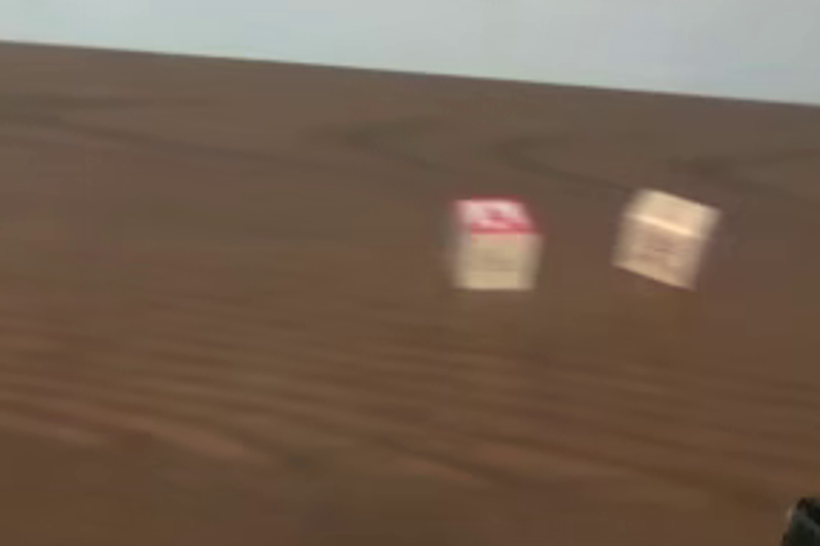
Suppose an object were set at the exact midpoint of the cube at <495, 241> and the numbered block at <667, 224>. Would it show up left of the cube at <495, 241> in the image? no
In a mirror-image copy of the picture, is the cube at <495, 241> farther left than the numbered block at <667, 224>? no
